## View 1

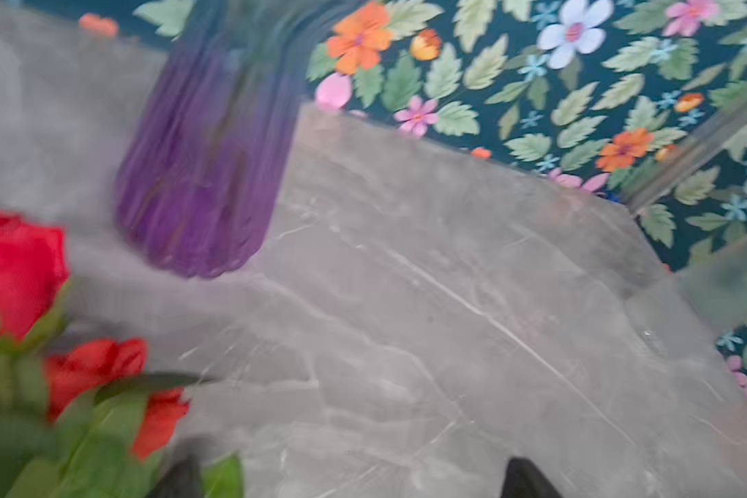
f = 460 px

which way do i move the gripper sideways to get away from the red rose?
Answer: right
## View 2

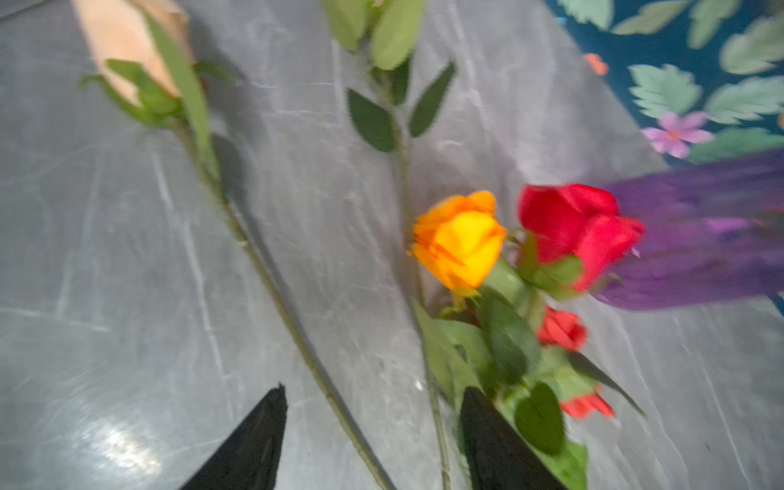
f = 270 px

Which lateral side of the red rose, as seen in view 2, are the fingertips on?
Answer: left
